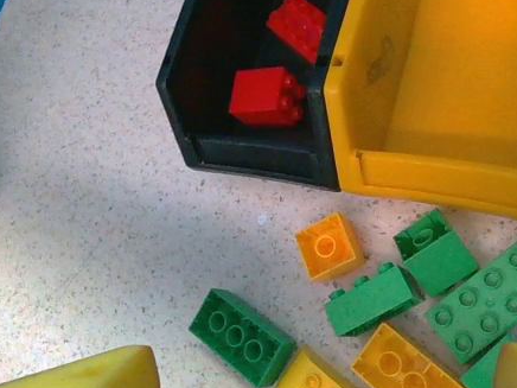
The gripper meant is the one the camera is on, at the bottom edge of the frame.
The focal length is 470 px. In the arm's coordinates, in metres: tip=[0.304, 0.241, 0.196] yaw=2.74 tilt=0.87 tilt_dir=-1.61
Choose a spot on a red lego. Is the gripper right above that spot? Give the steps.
Red lego: at (297, 20)
Spot straight below the gripper: (455, 363)
Error right in the picture ~ -0.084 m
Error up in the picture ~ 0.234 m
Picture right, in the arm's axes = (cos(yaw), sin(yaw)) = (cos(2.74), sin(2.74)) = (-0.920, 0.391)
Picture up, in the arm's axes = (-sin(yaw), cos(yaw)) = (-0.391, -0.920)
Move = error right * picture right + error up * picture up = -0.084 * (-0.920, 0.391) + 0.234 * (-0.391, -0.920) = (-0.014, -0.248) m
Target = tip + move = (0.304, 0.241) + (-0.014, -0.248) = (0.290, -0.007) m
Length of the move = sqrt((-0.014)**2 + (-0.248)**2) = 0.248 m
Lined up (within 0.02 m)? 0.248 >= 0.02, so no
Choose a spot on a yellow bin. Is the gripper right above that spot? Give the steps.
Yellow bin: at (460, 86)
Spot straight below the gripper: (455, 363)
Error right in the picture ~ 0.020 m
Error up in the picture ~ 0.164 m
Picture right, in the arm's axes = (cos(yaw), sin(yaw)) = (cos(2.74), sin(2.74)) = (-0.920, 0.391)
Picture up, in the arm's axes = (-sin(yaw), cos(yaw)) = (-0.391, -0.920)
Move = error right * picture right + error up * picture up = 0.020 * (-0.920, 0.391) + 0.164 * (-0.391, -0.920) = (-0.083, -0.143) m
Target = tip + move = (0.304, 0.241) + (-0.083, -0.143) = (0.221, 0.098) m
Length of the move = sqrt((-0.083)**2 + (-0.143)**2) = 0.165 m
Lined up (within 0.02 m)? 0.165 >= 0.02, so no
